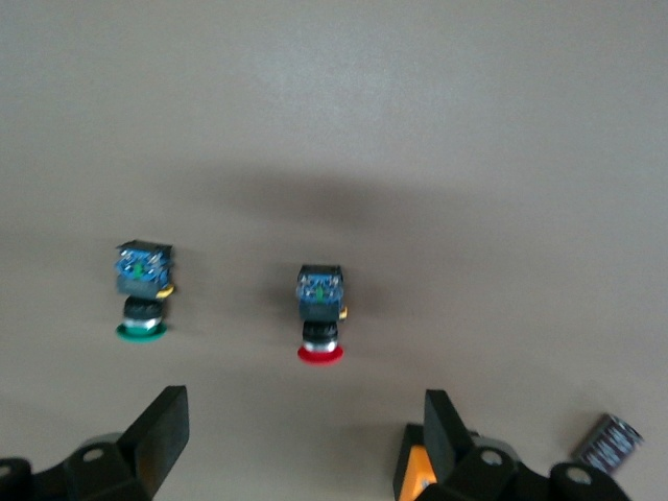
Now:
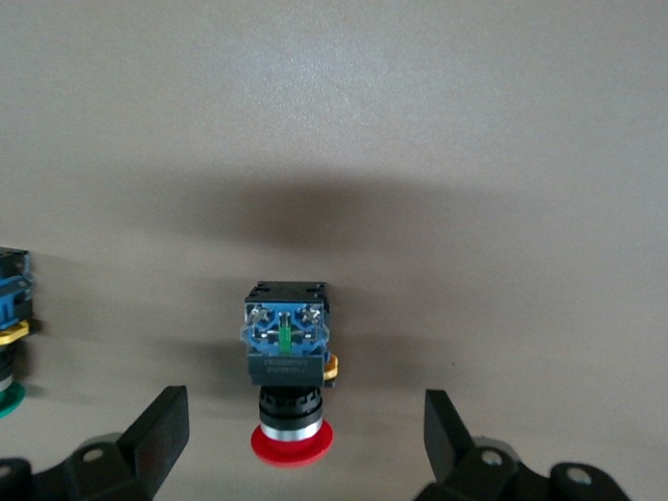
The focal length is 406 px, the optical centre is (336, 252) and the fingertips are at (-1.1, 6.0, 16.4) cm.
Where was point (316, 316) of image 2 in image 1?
[336, 283]
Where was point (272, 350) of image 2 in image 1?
[312, 301]
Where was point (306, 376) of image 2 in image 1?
[330, 316]
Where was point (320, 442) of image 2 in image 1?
[336, 353]
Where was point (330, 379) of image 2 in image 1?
[342, 318]
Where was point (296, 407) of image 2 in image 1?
[324, 332]
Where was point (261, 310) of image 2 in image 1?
[306, 279]
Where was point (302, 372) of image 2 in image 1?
[328, 313]
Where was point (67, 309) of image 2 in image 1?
[192, 278]
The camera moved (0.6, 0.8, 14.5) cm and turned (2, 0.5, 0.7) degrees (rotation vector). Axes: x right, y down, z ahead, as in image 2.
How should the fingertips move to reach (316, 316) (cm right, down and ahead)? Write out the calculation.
Same point in image 1: (336, 283)
Lens distortion: small
With the camera's turn undone = (336, 283) rotated by (-2, -0.5, -0.7) degrees = (333, 297)
Disparity in y = 297 - 316 = -19 px
Pixels from centre = 297 - 252 = 45 px
Depth = (focal length * move down - pixels from centre * move ahead) / disparity = (406 * 0.8 - 45 * 14.5) / (-19) = (324.8 - 652.5) / (-19) = -327.7 / (-19) = 17.2 cm
Right of the camera = (x - centre x) * depth / focal length = (316 - 336) * 17.2 / 406 = -0.8 cm
Down from the camera = (y - centre y) * depth / focal length = (316 - 252) * 17.2 / 406 = 2.7 cm
From the fingertips = (right, down, depth) - fingertips = (-0.8, 2.7, 17.2) - (-1.1, 6.0, 16.4) = (0.3, -3.3, 0.8) cm
Would the fingertips close on that exact spot? no
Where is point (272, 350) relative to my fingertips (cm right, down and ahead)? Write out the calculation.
Same point in image 1: (312, 301)
Lens distortion: small
With the camera's turn undone = (312, 301) rotated by (-2, -0.5, -0.7) degrees = (309, 316)
Disparity in x = 309 - 272 = 37 px
Pixels from centre = 309 - 336 = -27 px
Depth = (focal length * move right - pixels from centre * move ahead) / disparity = (406 * 0.6 - (-27) * 14.5) / 37 = (243.6 - (-391.5)) / 37 = 635.1 / 37 = 17.2 cm
Right of the camera = (x - centre x) * depth / focal length = (272 - 336) * 17.2 / 406 = -2.7 cm
Down from the camera = (y - centre y) * depth / focal length = (350 - 252) * 17.2 / 406 = 4.2 cm
From the fingertips = (right, down, depth) - fingertips = (-2.7, 4.2, 17.2) - (-1.1, 6.0, 16.4) = (-1.6, -1.8, 0.8) cm
Would the fingertips close on that exact spot? maybe
